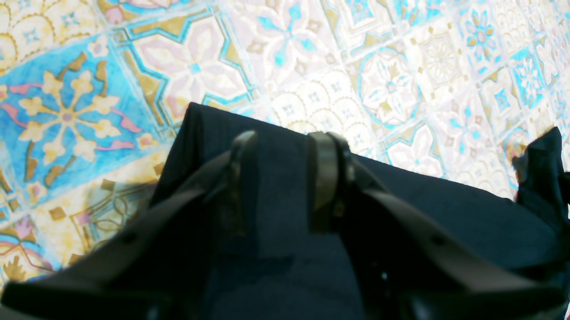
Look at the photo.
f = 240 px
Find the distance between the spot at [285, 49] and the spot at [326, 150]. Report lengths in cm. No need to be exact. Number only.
16
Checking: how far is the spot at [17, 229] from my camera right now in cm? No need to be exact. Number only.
15
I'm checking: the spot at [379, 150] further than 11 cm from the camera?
Yes
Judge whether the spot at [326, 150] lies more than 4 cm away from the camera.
Yes
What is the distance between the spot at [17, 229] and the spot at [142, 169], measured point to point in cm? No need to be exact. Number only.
8
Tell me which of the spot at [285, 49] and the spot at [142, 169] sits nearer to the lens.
spot at [142, 169]
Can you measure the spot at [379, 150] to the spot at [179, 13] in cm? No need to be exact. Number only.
22
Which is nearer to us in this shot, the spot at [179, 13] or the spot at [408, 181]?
spot at [179, 13]
